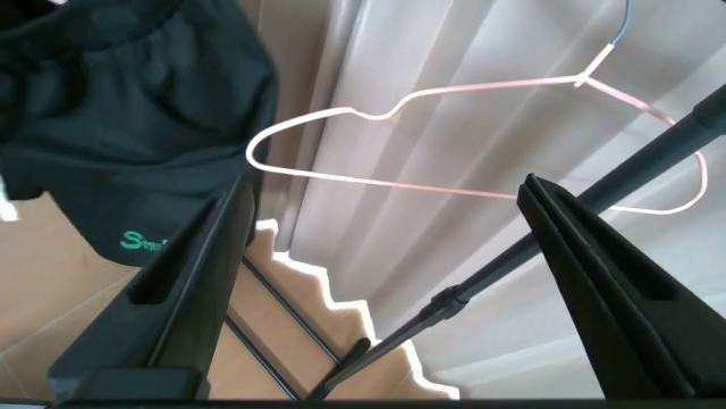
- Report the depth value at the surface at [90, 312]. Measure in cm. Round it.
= 114
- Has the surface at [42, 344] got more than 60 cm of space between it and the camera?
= yes
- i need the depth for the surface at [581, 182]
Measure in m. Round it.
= 0.50
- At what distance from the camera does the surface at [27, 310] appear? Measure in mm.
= 1080
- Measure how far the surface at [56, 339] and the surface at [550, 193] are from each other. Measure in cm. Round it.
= 142
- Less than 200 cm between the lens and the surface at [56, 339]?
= yes
